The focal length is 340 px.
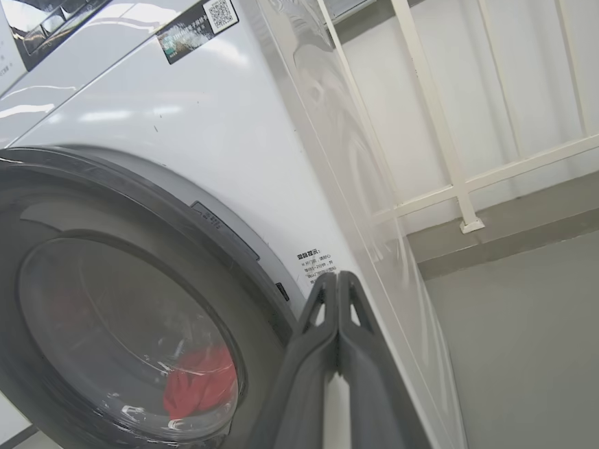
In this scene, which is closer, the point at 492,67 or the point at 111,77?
the point at 111,77

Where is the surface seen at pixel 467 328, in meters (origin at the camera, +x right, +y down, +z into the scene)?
(0.441, 0.272, 0.833)

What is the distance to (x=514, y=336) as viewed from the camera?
0.73 meters

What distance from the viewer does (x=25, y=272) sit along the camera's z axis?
0.41 m

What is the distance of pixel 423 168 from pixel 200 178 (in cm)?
108.7

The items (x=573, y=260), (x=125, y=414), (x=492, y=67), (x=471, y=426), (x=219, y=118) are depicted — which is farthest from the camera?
(x=492, y=67)

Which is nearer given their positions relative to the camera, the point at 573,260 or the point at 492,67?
the point at 573,260

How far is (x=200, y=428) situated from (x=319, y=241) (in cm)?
34.1

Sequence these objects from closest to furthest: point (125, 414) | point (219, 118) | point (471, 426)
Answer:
point (219, 118) < point (125, 414) < point (471, 426)

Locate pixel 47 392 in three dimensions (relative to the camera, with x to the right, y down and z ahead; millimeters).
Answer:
(-350, 233, 464)

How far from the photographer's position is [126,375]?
52.2 centimetres

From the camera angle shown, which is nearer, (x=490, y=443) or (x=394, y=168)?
(x=490, y=443)

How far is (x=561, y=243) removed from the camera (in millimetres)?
961

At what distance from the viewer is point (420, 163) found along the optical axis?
1234 mm

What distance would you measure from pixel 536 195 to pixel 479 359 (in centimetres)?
77.5

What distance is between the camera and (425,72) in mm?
1049

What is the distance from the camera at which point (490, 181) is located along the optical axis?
113.3 cm

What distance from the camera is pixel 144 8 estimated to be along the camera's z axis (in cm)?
27.7

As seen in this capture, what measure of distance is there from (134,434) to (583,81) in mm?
1485

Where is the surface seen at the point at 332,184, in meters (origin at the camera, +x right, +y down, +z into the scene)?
(0.030, -0.036, 0.308)

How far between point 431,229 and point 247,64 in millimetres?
1204

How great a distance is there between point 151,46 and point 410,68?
1.08m

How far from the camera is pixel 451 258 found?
1101mm
